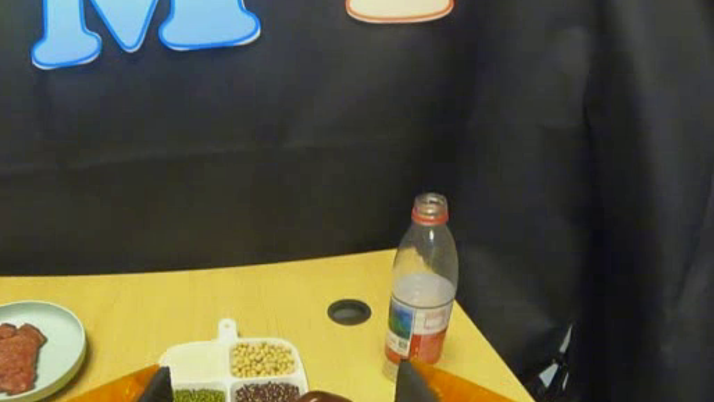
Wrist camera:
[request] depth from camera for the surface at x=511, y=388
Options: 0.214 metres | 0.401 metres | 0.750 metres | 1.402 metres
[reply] 0.401 metres
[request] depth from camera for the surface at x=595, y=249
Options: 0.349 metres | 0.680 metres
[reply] 0.680 metres
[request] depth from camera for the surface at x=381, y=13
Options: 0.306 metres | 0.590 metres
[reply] 0.590 metres
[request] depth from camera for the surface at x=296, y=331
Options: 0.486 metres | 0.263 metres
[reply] 0.486 metres
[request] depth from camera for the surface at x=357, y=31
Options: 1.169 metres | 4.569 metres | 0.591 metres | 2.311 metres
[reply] 0.591 metres
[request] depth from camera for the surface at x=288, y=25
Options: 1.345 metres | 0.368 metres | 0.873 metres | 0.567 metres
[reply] 0.567 metres
